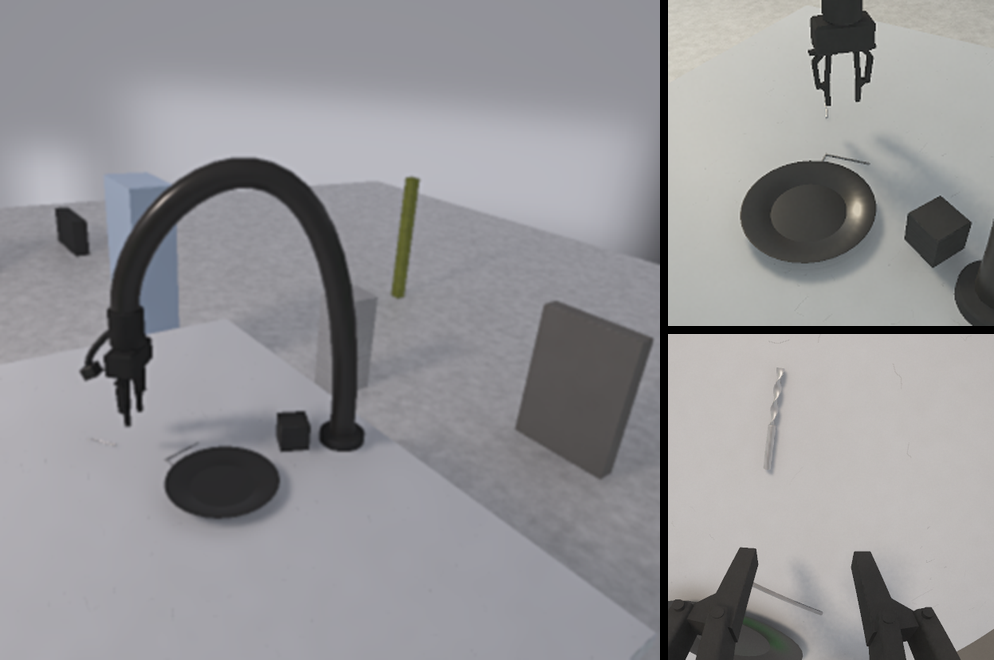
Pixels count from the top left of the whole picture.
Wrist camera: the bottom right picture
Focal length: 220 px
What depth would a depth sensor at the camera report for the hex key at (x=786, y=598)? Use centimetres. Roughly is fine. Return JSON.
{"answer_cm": 18}

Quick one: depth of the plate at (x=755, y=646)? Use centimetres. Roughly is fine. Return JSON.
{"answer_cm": 22}

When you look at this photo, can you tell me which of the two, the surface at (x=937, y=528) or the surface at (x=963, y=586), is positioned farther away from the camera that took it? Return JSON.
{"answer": "surface at (x=963, y=586)"}

